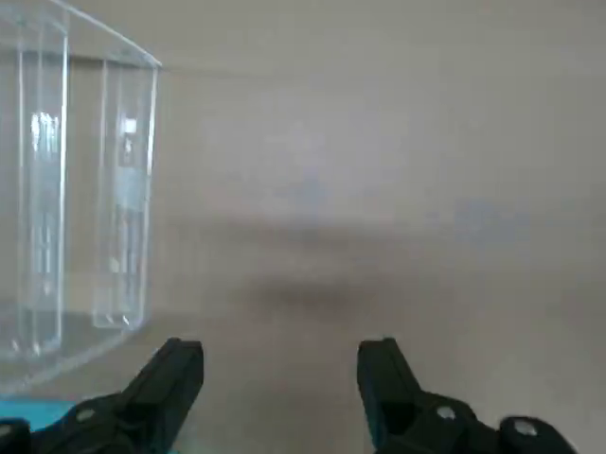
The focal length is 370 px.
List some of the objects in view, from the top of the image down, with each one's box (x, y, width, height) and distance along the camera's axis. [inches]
- clear plastic container: [0, 0, 159, 394]; 16.5 in
- bright blue object: [0, 400, 74, 30]; 17.6 in

